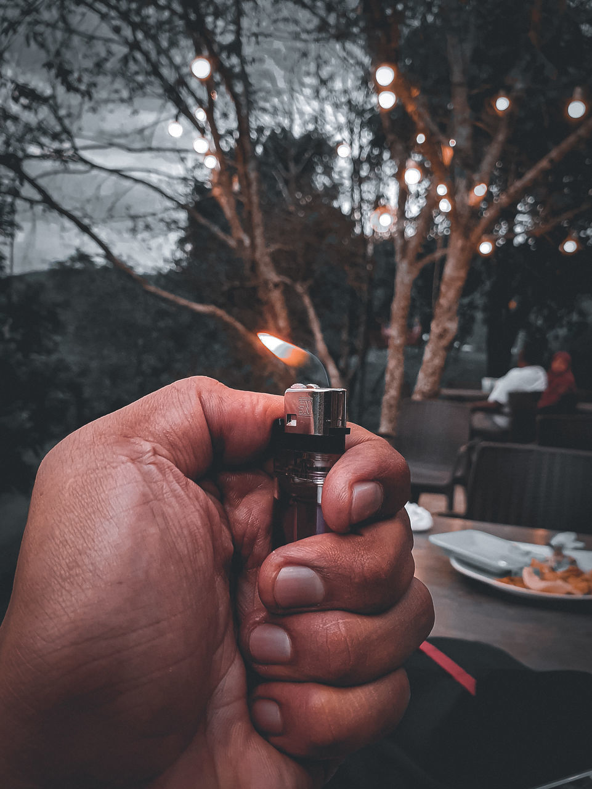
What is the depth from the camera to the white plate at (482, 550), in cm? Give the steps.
Edges: (429, 537), (530, 564)
Real size across the view ≈ 27.7 cm
Apparent size = √((530 - 429)² + (564 - 537)²) = 105 px
Focal length ≈ 510 px
Depth = focal length × real size / apparent size = 510 × 27.7 / 105 = 134.5 cm
